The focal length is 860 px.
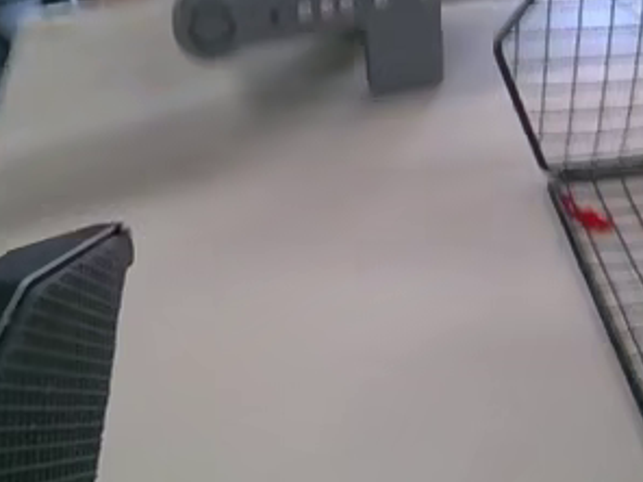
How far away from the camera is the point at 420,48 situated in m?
0.452

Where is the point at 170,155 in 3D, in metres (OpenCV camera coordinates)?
(-0.076, -0.044, 0.438)

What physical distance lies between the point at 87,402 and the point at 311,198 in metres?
0.308

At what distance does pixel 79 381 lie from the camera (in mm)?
83

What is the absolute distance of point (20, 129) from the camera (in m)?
0.488

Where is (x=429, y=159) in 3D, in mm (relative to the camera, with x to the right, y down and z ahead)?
(52, -39, 407)

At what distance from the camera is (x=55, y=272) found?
80mm

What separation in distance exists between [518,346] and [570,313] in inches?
1.02

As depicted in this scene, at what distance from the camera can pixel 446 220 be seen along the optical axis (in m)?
0.367

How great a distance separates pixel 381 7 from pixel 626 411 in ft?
0.802

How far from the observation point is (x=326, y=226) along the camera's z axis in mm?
372

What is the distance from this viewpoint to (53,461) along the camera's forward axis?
0.252ft

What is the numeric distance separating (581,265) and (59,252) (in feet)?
0.906

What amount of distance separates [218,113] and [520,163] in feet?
0.551

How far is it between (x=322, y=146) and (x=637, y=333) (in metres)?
0.187

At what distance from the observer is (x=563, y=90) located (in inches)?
17.63

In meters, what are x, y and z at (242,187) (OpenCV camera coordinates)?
(-0.037, -0.026, 0.407)

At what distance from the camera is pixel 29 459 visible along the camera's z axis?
72 millimetres
